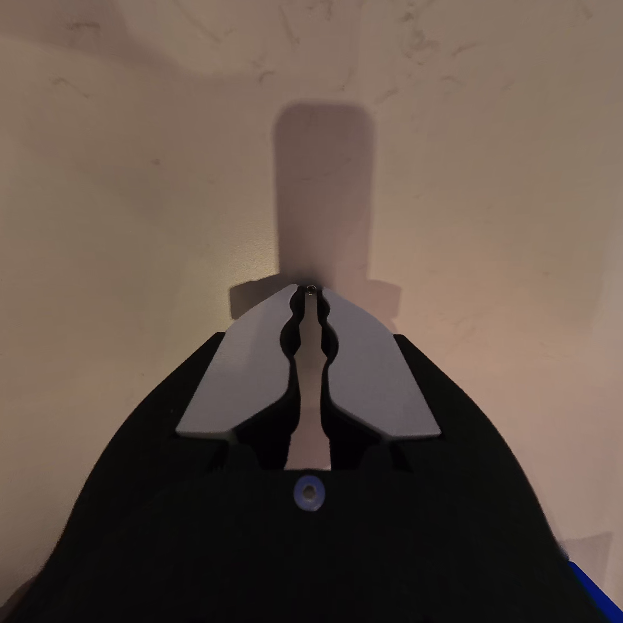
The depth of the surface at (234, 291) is 0.141 m.
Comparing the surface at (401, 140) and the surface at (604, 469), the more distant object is the surface at (604, 469).
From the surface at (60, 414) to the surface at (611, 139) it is 0.334 m.
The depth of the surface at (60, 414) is 0.151 m.
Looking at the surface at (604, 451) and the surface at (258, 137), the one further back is the surface at (604, 451).
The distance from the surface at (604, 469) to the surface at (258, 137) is 0.322 m.
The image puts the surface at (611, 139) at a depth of 0.133 m.
